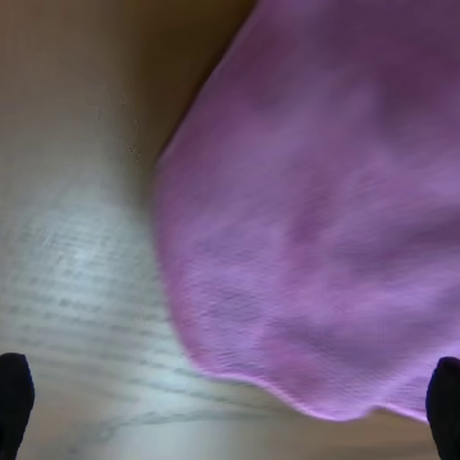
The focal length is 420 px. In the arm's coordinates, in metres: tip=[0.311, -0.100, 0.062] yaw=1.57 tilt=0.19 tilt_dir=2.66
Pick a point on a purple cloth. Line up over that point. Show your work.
Purple cloth: pixel (394, 205)
Going straight down, the gripper lands at: (207, 265)
Gap right in the image ≈ 0.070 m
Gap up in the image ≈ 0.025 m
Image right, in the arm's axes = (cos(yaw), sin(yaw)) = (cos(1.57), sin(1.57)) = (0.001, 1.000)
Image up, in the arm's axes = (-sin(yaw), cos(yaw)) = (-1.000, 0.001)
Move = gap right × image right + gap up × image up = 0.070 × (0.001, 1.000) + 0.025 × (-1.000, 0.001) = (-0.025, 0.070) m
Goal = tip + move = (0.311, -0.100) + (-0.025, 0.070) = (0.286, -0.030) m
Length of the move = √((-0.025)² + 0.070²) = 0.074 m
Lined up to begin with (within 0.02 m)? 0.074 ≥ 0.02, so no
